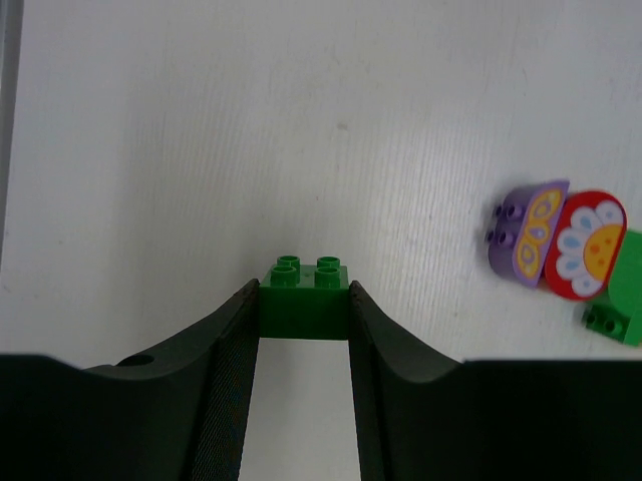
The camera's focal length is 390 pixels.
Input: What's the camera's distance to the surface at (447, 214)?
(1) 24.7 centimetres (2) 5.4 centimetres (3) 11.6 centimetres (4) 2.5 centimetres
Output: (1)
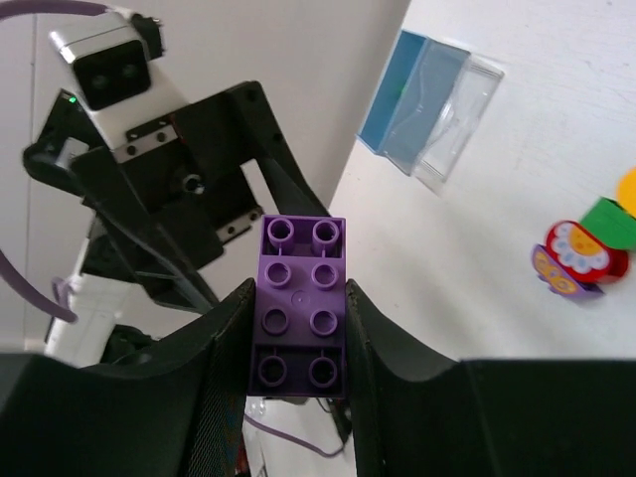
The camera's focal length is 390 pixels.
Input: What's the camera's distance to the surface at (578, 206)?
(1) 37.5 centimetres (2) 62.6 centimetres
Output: (1)
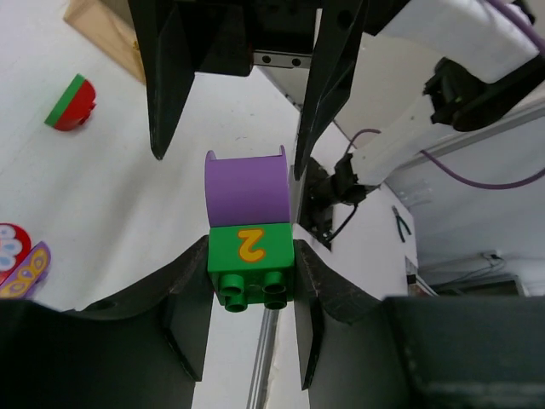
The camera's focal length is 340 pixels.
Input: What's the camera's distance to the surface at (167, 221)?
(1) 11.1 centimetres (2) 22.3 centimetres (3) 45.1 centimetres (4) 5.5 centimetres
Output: (3)
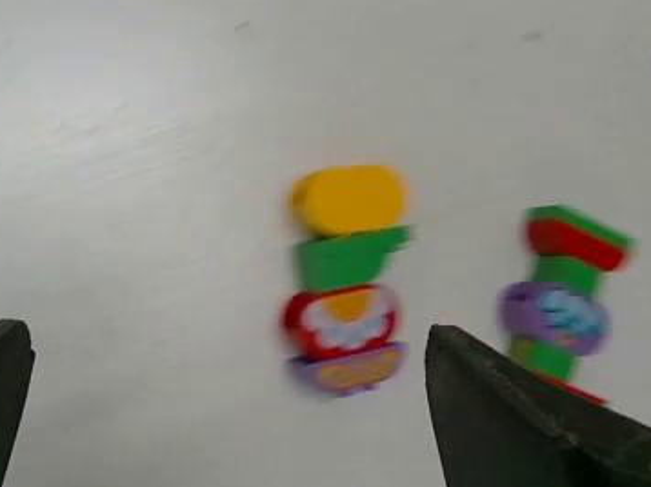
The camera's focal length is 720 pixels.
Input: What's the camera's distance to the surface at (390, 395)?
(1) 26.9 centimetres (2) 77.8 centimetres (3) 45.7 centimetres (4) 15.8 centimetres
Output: (3)
